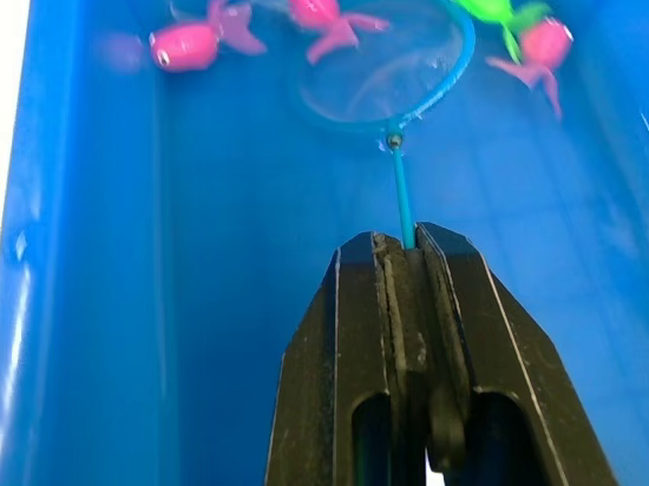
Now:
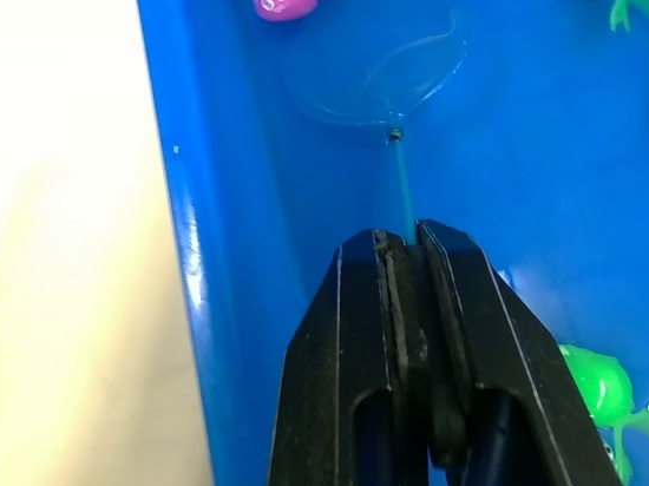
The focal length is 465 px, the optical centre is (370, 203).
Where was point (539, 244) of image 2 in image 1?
hidden
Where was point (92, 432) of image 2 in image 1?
out of view
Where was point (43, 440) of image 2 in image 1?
out of view
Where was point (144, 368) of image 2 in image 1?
out of view
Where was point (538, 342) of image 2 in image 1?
on the gripper
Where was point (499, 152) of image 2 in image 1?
hidden
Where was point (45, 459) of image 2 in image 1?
out of view
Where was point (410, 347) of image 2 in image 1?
on the gripper
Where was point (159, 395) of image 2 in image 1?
out of view
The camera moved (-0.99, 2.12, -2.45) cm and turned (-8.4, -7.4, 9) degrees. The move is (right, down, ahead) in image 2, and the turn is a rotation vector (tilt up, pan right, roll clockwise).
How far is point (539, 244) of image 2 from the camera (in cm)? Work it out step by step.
In image 1: hidden, so can't triangulate
Depth by eye ≈ 14.3 cm
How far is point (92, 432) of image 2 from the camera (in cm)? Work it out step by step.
In image 1: out of view, so can't triangulate
Depth by eye ≈ 15.8 cm
